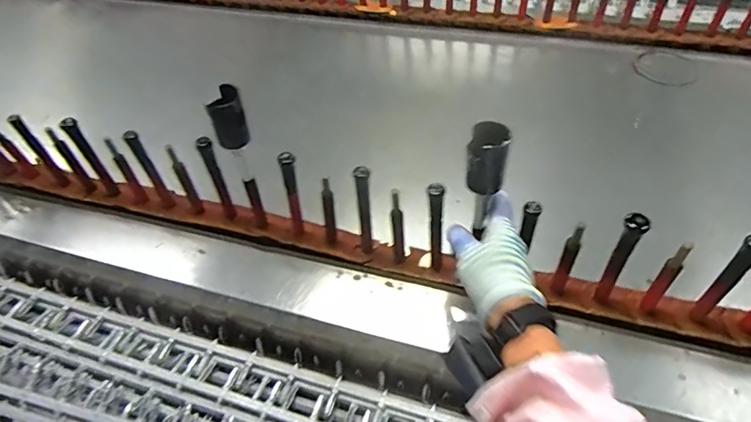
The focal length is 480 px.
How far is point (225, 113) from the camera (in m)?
0.538
